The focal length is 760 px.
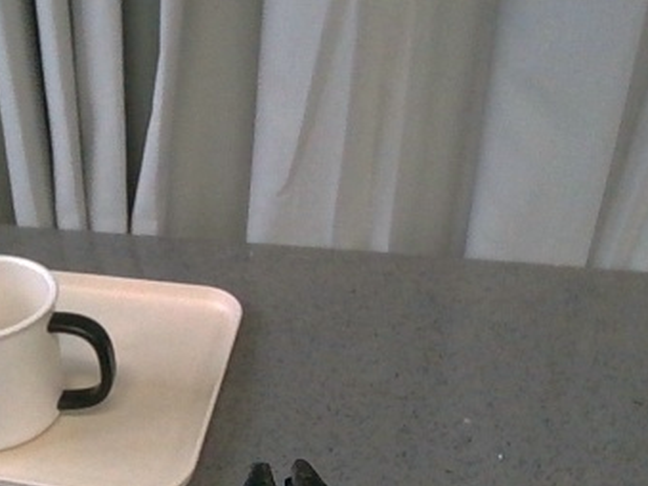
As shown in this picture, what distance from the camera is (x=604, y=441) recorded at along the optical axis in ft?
1.560

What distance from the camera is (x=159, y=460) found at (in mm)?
428

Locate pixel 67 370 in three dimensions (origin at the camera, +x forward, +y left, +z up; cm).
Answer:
(50.0, 17.5, -8.7)

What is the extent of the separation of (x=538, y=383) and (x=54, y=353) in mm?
317

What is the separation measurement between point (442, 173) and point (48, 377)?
0.369m

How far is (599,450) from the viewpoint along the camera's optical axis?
46.8cm

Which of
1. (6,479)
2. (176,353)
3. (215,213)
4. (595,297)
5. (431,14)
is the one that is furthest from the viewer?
(215,213)

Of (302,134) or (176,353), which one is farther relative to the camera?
(302,134)

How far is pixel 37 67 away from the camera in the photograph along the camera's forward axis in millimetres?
620

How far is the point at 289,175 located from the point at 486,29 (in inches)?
7.10

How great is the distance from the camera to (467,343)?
22.23 inches

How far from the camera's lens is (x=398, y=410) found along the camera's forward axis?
0.489m

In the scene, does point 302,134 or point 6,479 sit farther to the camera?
point 302,134

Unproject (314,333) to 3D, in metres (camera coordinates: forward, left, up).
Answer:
(0.563, 0.008, -0.068)

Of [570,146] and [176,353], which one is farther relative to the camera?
[570,146]

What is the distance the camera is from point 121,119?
0.635 meters

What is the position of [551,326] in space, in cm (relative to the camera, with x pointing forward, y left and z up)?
(59.2, -16.8, -6.4)

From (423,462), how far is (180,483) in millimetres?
142

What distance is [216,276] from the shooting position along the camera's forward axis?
63.3 cm

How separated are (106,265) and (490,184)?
32.3 cm

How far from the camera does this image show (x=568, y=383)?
528 millimetres

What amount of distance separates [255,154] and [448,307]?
19.7 centimetres

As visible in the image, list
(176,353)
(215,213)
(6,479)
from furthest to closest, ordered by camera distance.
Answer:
(215,213)
(176,353)
(6,479)
